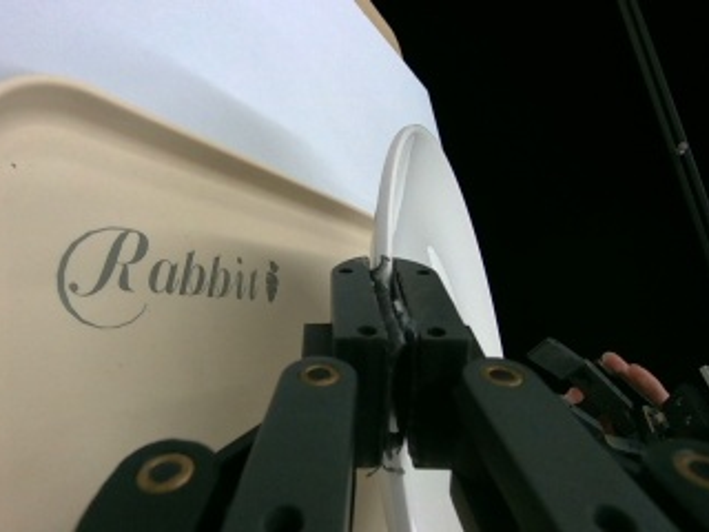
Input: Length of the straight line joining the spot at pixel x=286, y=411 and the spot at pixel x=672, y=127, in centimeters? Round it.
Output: Just about 129 centimeters.
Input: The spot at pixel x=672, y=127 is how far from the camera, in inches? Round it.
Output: The depth is 43 inches.
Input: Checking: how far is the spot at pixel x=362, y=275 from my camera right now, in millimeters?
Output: It's 126 millimeters away.
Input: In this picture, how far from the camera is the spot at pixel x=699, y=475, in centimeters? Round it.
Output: I'd estimate 5 centimeters.
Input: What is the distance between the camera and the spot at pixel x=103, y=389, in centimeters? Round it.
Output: 13 centimeters or so.
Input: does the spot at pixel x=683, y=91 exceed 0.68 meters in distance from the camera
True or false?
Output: true
